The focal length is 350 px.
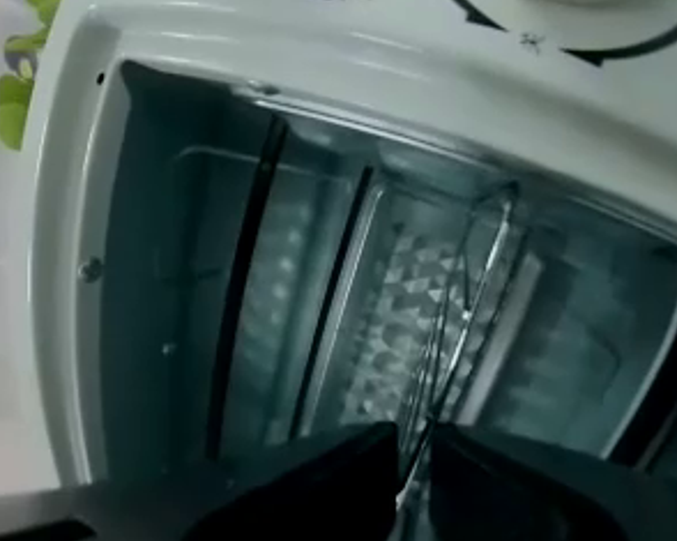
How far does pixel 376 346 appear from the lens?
0.327m

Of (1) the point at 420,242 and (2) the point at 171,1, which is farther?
(1) the point at 420,242

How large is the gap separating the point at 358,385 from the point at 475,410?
117 millimetres

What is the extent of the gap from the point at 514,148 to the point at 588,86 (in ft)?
0.049

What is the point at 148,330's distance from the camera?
12.1cm

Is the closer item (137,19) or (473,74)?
(473,74)

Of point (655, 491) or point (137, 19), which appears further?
point (137, 19)

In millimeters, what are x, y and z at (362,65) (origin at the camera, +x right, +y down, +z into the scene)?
(3, -33, 51)

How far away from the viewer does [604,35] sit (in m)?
0.034

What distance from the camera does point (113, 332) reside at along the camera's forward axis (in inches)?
4.16

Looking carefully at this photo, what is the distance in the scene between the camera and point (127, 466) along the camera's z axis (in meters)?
0.126

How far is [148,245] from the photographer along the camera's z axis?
11.0cm

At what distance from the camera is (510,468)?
0.066m

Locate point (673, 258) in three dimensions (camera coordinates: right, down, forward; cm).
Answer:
(9.3, -0.3, 6.9)

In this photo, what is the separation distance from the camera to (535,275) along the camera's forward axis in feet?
0.807

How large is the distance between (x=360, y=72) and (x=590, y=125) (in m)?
0.038

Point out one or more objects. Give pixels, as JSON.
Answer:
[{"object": "wire rack", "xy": [466, 282]}]

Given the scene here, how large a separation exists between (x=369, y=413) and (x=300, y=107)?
0.328 meters
